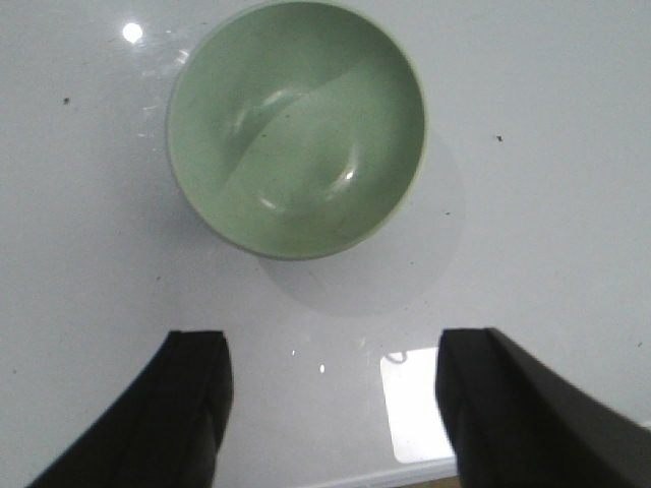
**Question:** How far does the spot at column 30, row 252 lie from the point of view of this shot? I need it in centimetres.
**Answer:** The z-distance from the camera to the spot at column 30, row 252 is 31.8 centimetres.

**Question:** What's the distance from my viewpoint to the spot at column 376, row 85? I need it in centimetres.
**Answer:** Measured from the camera, the spot at column 376, row 85 is 28.9 centimetres away.

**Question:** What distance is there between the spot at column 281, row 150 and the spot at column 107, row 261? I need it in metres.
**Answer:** The Euclidean distance from the spot at column 281, row 150 to the spot at column 107, row 261 measures 0.130 metres.

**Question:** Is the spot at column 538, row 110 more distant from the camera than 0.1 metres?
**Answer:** Yes

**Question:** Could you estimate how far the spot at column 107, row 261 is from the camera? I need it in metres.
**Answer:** The distance from the camera to the spot at column 107, row 261 is 0.316 metres.

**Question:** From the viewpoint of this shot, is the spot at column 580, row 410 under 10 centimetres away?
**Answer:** Yes

